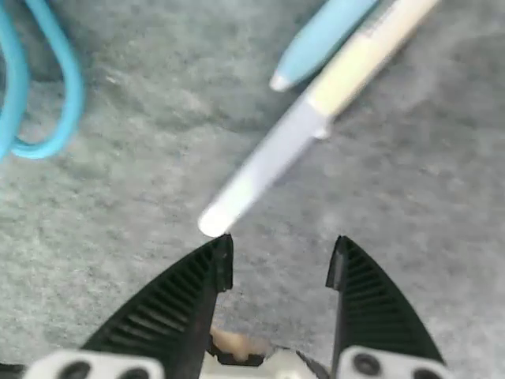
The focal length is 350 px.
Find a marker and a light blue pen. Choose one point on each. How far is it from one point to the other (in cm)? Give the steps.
Marker: at (393, 21), depth ≈ 11.0 cm
Light blue pen: at (321, 37), depth ≈ 11.5 cm
Difference in the image plane ≈ 2.1 cm
Depth difference = 11.5 − 11.0 = 0.5 cm
Total distance = √(difference in the image plane² + depth difference²) = √(2.1² + 0.5²) = 2.2 cm
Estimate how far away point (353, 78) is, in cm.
11.7
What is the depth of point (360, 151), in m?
0.141
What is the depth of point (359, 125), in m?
0.135
